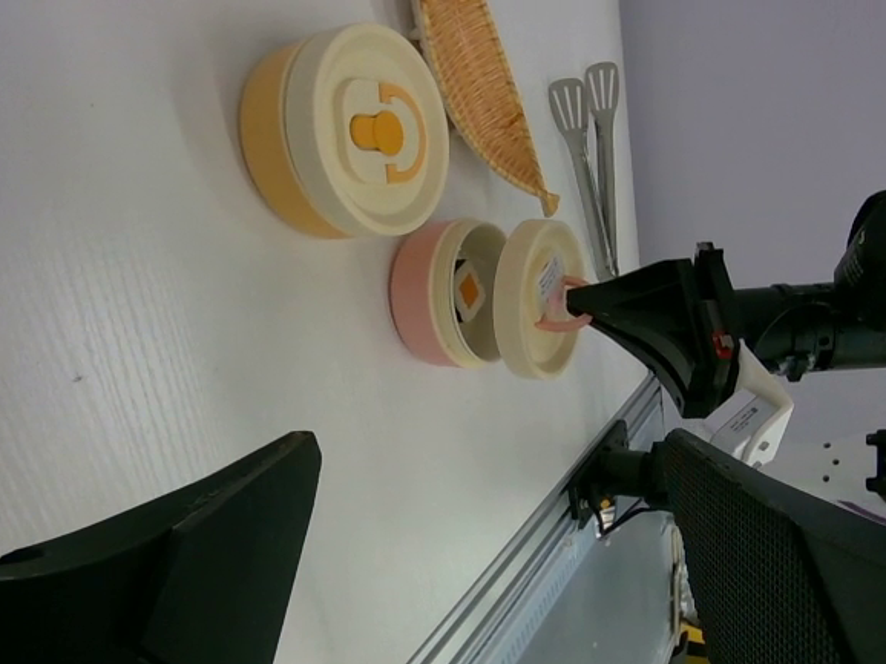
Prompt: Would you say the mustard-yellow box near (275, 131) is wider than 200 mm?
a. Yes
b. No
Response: b

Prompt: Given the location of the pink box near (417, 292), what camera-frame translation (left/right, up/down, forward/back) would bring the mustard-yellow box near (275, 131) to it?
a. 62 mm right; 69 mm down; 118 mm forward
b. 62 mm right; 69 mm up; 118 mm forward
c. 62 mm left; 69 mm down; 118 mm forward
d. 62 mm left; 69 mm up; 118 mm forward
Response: a

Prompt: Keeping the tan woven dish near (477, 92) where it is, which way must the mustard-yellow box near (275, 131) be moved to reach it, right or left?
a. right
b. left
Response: a

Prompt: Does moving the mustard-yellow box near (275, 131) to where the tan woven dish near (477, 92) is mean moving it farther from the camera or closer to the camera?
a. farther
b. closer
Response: a

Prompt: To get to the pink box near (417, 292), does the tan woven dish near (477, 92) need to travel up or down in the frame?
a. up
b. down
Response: b

